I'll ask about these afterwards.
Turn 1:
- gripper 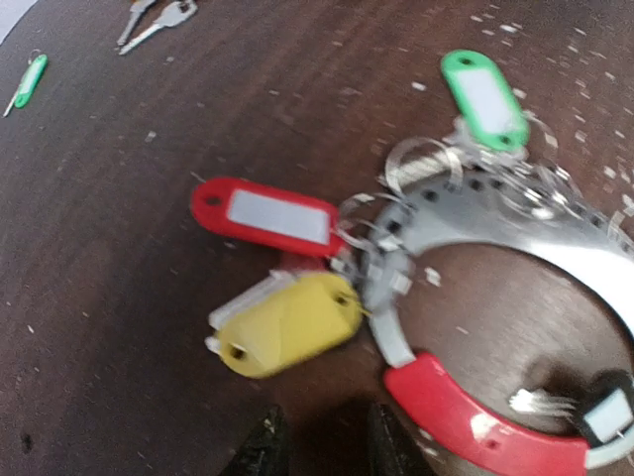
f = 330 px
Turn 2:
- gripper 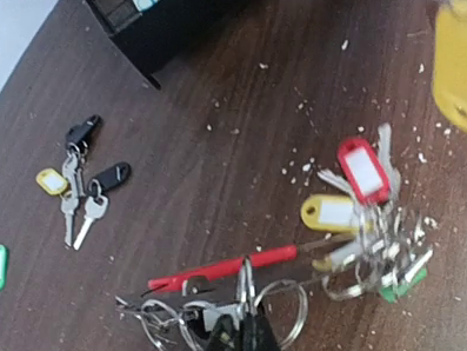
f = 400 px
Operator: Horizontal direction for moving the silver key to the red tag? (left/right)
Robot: right
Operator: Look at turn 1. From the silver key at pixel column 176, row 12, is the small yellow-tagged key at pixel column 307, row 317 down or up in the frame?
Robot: down
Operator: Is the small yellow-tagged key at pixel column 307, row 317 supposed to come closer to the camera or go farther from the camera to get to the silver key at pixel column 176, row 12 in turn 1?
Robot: farther
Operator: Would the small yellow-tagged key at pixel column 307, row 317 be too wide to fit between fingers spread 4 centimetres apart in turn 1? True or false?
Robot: false
